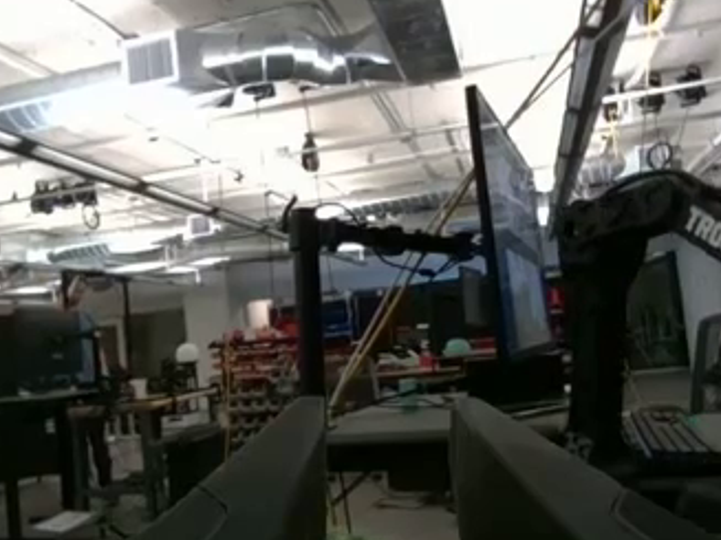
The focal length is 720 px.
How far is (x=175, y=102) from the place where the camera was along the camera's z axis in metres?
3.787

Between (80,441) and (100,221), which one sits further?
(100,221)

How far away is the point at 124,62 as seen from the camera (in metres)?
3.644

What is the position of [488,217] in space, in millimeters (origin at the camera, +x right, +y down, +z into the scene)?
(199, -82, 1141)

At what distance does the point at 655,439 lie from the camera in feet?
3.673

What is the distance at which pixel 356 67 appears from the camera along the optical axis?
3.784m

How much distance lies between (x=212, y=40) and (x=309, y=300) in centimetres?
268.2

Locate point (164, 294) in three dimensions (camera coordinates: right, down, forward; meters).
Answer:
(-1.477, 0.184, 5.279)

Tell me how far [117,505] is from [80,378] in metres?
0.822

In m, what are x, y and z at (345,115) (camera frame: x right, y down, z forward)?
(-0.120, -1.090, 5.123)

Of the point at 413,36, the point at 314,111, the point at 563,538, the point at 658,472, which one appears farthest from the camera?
the point at 314,111

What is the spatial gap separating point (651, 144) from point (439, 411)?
433.9 cm

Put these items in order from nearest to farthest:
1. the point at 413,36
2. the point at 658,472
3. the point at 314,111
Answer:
the point at 658,472
the point at 413,36
the point at 314,111

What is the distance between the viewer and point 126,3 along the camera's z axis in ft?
11.320

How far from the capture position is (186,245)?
5.300m

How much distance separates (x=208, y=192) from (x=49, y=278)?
4.378 ft

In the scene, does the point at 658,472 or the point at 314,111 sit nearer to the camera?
the point at 658,472

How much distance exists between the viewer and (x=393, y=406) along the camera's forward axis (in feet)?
4.935

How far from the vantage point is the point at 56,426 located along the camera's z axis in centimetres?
406.0

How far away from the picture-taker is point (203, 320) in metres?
5.240

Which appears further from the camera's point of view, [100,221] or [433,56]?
[100,221]

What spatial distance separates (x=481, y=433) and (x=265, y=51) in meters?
3.675

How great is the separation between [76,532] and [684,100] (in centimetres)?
464.8
